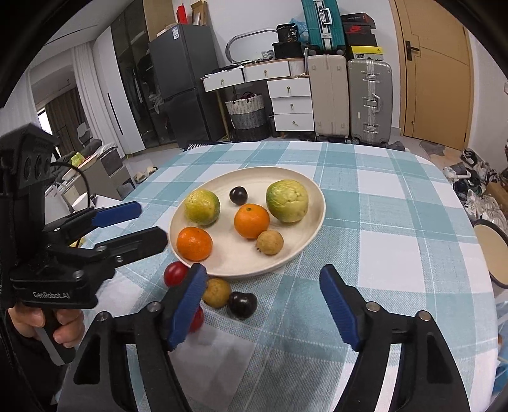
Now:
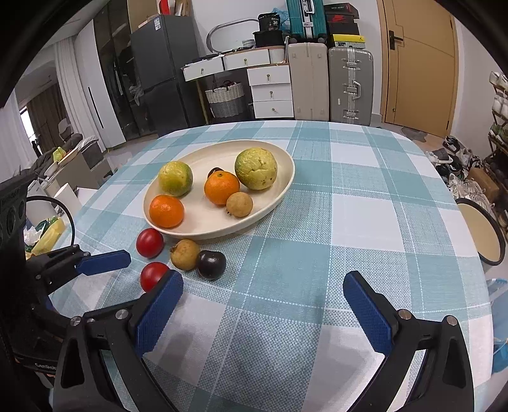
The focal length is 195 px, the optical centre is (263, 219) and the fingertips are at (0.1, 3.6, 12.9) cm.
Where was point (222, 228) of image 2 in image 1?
[253, 272]
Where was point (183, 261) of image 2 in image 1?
[214, 301]
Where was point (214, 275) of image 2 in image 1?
[245, 314]
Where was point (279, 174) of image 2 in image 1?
[308, 207]
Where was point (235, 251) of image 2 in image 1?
[265, 291]
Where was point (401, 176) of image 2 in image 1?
[426, 208]
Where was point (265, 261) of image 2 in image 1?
[294, 302]
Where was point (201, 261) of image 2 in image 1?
[232, 301]
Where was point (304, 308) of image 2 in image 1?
[330, 348]
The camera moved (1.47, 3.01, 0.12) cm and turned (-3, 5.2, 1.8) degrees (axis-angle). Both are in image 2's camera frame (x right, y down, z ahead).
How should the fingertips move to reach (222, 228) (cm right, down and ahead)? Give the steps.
Match in image 1: (253, 272)
Lens distortion: small
Without the rotation = (253, 272) rotated by (3, -5.2, -1.8) degrees = (237, 262)
Parallax in y = 262 - 228 = 34 px
Pixels from centre = 262 - 219 = 43 px
Depth = (focal length * move down - pixels from centre * move ahead) / parallax = (195 * 3.01 - 43 * 0.12) / 34 = (586.95 - 5.16) / 34 = 581.79 / 34 = 17.1 cm
Right of the camera = (x - centre x) * depth / focal length = (222 - 263) * 17.1 / 195 = -3.6 cm
Down from the camera = (y - centre y) * depth / focal length = (228 - 219) * 17.1 / 195 = 0.8 cm
From the fingertips = (right, down, depth) - fingertips = (-3.6, 0.8, 17.1) - (0.1, 3.6, 12.9) = (-3.7, -2.8, 4.2) cm
Would the fingertips close on that exact spot? no
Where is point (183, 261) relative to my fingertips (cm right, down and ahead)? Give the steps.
Match in image 1: (214, 301)
Lens distortion: too large to triangulate
Estimated depth ~ 16.2 cm
Right of the camera ~ -7.2 cm
Down from the camera ~ 3.8 cm
From the fingertips = (right, down, depth) - fingertips = (-7.2, 3.8, 16.2) - (0.1, 3.6, 12.9) = (-7.3, 0.2, 3.3) cm
Would the fingertips close on that exact spot? no
